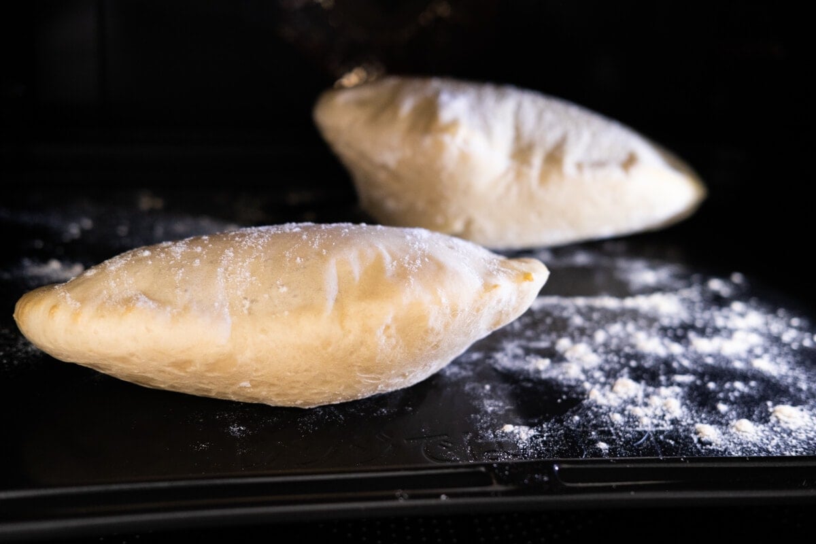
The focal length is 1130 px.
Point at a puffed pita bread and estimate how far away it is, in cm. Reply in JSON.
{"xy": [283, 309], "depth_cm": 34.8}
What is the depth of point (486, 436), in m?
0.350
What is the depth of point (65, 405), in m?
0.356
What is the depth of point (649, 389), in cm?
38.5
